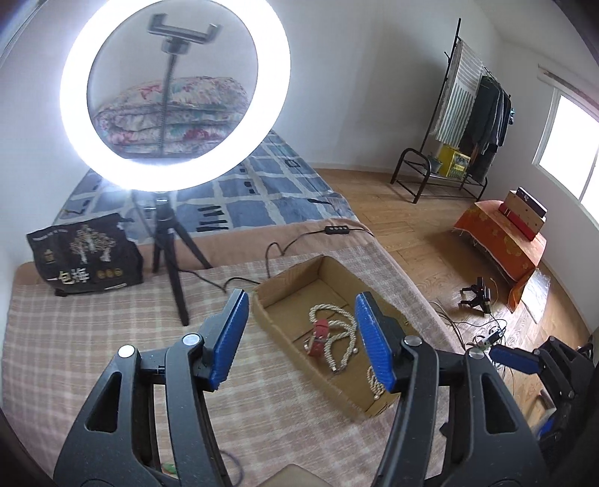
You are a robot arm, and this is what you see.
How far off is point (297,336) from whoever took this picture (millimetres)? Maybe 347 mm.
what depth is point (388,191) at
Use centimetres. Roughly 173.8 cm from the viewpoint.
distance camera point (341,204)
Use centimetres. The depth is 74.6 cm.
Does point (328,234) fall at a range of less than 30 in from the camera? yes
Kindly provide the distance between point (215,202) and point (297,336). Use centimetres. Estimated: 44.9 cm.
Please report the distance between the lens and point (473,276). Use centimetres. The camera is 110.9 cm from point (473,276).
